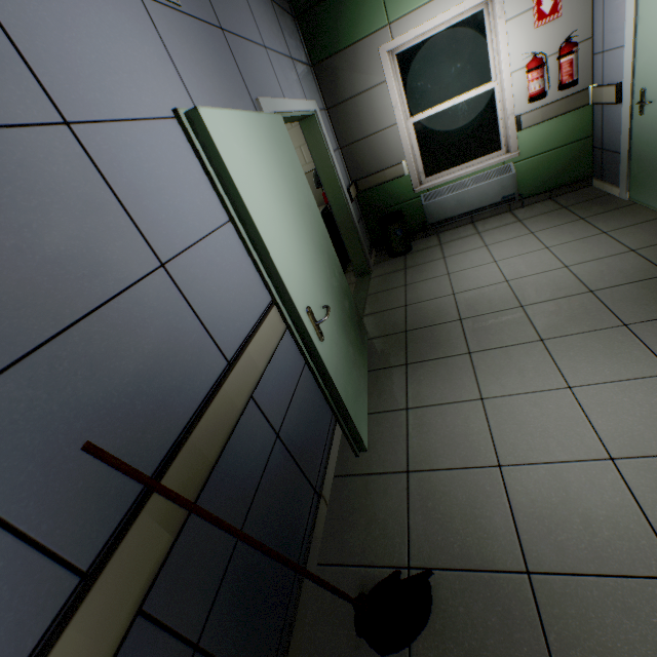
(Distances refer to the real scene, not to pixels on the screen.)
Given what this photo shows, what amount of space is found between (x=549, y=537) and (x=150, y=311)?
189 cm

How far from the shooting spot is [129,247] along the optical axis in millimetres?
1119

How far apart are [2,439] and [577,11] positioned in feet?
18.7

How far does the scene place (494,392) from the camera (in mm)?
2191

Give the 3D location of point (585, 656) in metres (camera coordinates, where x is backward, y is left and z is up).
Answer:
(-1.14, -0.89, -1.13)

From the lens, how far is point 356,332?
9.39 ft

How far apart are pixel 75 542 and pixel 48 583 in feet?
0.27

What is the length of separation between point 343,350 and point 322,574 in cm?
125

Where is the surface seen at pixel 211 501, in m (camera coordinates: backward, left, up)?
(-1.21, 0.43, -0.63)

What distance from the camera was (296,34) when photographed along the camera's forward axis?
3.81 metres

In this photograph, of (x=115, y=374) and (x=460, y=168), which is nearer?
(x=115, y=374)

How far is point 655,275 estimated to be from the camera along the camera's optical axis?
8.27 feet

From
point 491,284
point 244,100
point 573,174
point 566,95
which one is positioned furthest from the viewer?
point 573,174

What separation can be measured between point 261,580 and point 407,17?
210 inches

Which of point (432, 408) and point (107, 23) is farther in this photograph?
point (432, 408)

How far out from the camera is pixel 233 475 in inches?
52.6

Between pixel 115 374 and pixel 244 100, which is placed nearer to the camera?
pixel 115 374

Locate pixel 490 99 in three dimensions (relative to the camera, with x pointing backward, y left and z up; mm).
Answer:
(-4137, -2036, 2889)

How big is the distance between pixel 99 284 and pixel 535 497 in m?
2.04

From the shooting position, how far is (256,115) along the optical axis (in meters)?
1.86

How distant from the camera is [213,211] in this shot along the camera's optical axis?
160 cm

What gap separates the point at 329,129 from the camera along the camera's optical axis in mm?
4301

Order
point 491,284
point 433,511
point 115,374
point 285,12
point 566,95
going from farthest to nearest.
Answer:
point 566,95 > point 285,12 > point 491,284 > point 433,511 > point 115,374
